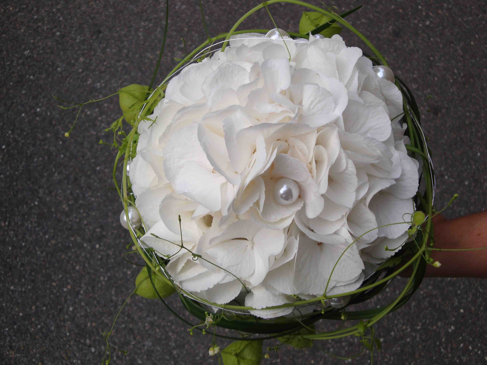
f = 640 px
What is the longest measurement of the white hydrangea petal at pixel (x=217, y=153) in cm? No need to be exact. Digits only.
=> 4
In this image, is the round white bouquet at pixel (x=275, y=171) narrower than 15 cm? True or false?
=> false
Does the curved silver wire loop at pixel (x=223, y=307) measure less than 10 cm from side to side? True or false?
=> false
Quick check: how far is the curved silver wire loop at pixel (x=223, y=307) from the round white bouquet at pixel (x=275, y=171) in cm? No need to be exact. Digits only.
=> 11
please estimate depth for the white hydrangea petal at pixel (x=217, y=153)
(Unit: cm) No need to be exact. Digits only.
=> 40
